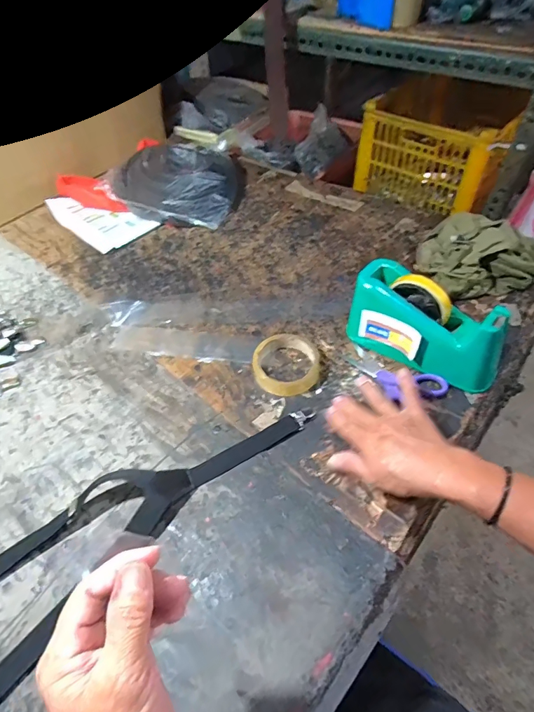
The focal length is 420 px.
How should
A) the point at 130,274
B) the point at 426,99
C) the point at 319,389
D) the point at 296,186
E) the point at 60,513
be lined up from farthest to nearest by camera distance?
the point at 426,99 → the point at 296,186 → the point at 130,274 → the point at 319,389 → the point at 60,513

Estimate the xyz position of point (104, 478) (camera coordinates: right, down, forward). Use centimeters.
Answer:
(-18.3, 13.9, 47.3)

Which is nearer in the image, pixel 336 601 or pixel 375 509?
pixel 336 601

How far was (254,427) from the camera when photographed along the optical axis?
0.536 m

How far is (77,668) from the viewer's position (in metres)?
0.224

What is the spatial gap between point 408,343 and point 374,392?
82 mm

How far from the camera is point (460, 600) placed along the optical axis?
1.038m

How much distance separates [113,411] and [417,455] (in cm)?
39.2

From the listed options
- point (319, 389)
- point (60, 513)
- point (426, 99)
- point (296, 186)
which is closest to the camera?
point (60, 513)

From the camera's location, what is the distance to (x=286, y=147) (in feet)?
3.688

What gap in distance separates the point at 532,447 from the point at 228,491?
126.7 centimetres

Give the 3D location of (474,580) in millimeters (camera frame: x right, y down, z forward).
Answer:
(530, 574, 1053)

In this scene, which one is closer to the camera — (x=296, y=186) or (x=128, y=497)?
(x=128, y=497)

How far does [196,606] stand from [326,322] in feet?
1.352

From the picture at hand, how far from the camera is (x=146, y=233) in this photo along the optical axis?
83.4 cm

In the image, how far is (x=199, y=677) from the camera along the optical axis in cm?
37.2

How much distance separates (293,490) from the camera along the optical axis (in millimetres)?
476

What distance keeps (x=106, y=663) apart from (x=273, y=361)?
42.3 centimetres

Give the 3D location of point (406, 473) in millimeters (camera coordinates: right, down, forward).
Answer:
(142, 119, 420)

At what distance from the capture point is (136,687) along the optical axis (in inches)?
8.40

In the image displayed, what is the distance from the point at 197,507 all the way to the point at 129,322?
0.335m

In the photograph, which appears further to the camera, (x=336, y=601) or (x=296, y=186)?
(x=296, y=186)

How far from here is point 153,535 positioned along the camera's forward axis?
1.498 feet
